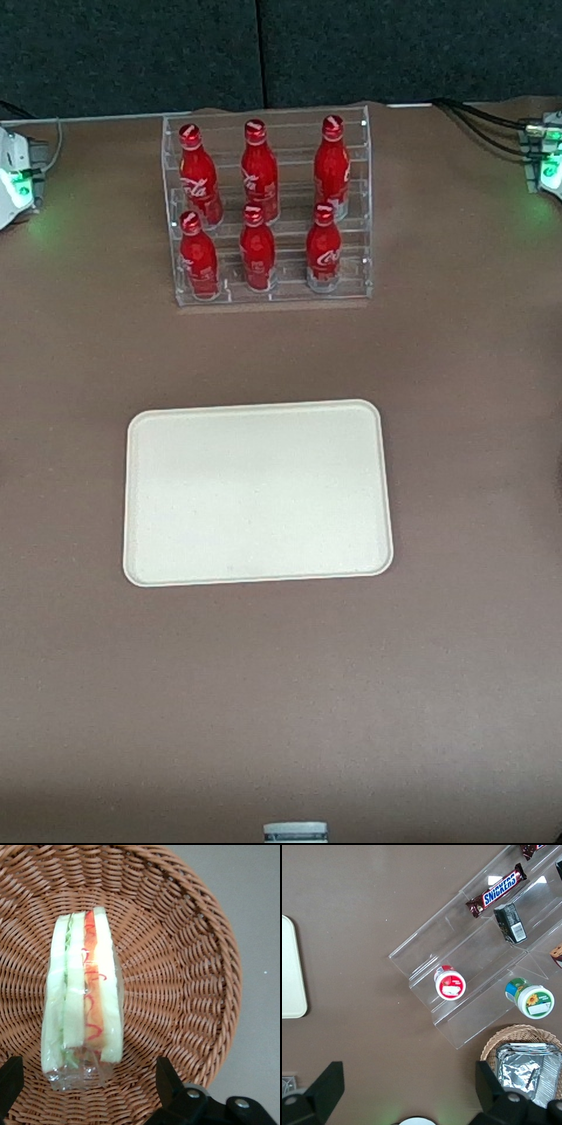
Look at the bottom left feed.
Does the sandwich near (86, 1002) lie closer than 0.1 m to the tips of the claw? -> yes
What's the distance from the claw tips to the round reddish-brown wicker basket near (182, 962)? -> approx. 5.7 in
